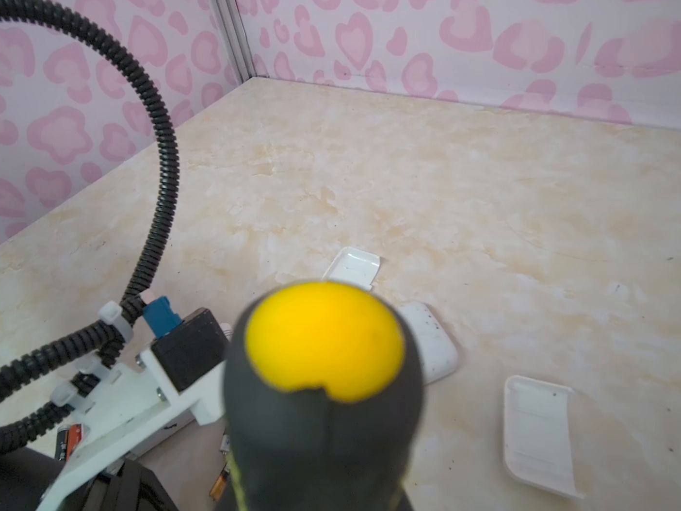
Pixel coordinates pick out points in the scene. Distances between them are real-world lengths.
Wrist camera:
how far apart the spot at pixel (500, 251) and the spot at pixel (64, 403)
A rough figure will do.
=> 31 centimeters
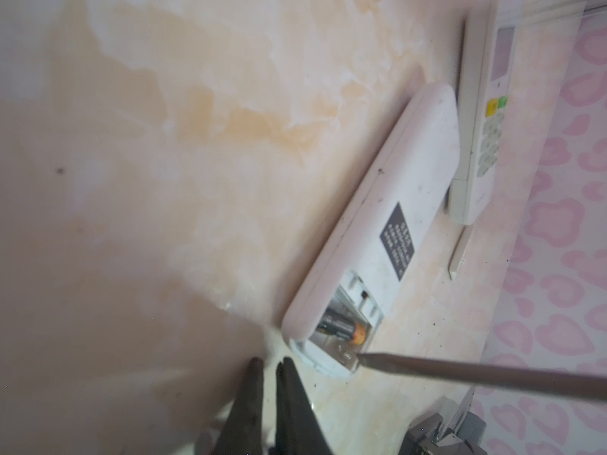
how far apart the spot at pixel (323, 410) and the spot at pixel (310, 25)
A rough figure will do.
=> 17 centimeters
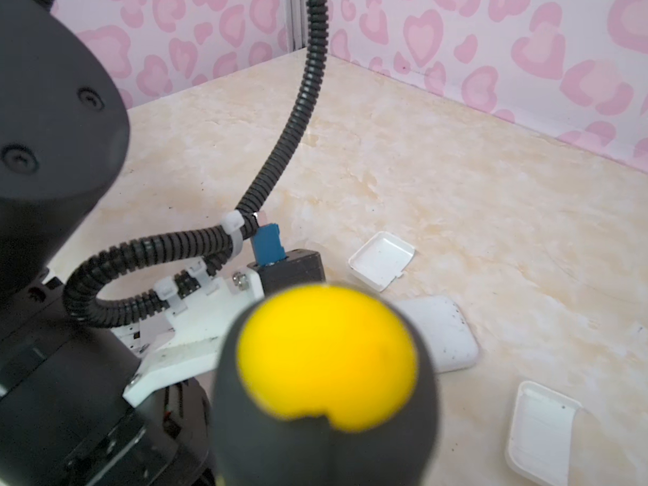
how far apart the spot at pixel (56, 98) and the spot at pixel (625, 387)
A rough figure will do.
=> 33 centimeters
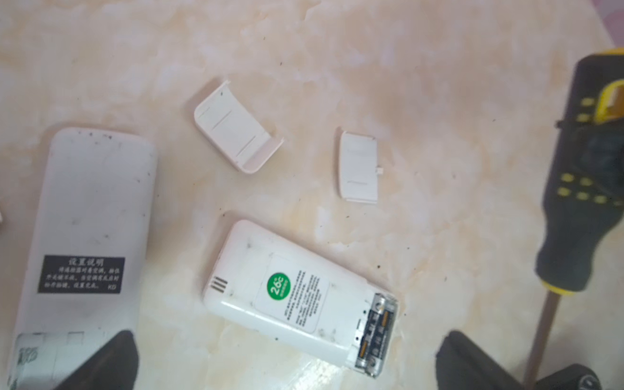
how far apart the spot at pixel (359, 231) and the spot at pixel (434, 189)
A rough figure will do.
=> 8 centimeters
